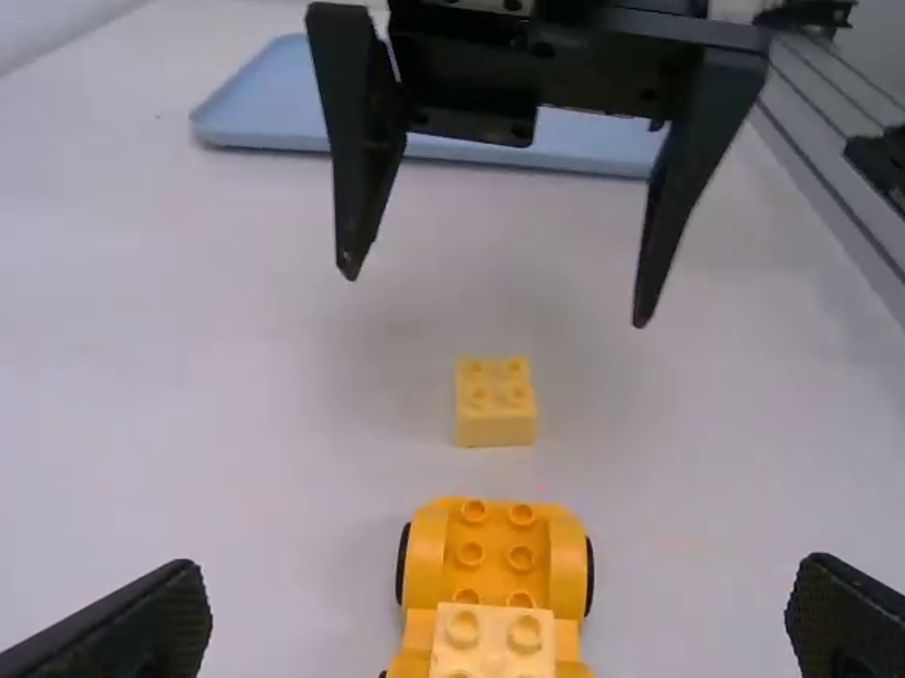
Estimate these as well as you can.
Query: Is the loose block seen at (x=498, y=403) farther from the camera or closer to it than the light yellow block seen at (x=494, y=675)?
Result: farther
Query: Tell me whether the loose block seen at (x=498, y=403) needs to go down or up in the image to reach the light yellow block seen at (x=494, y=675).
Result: down
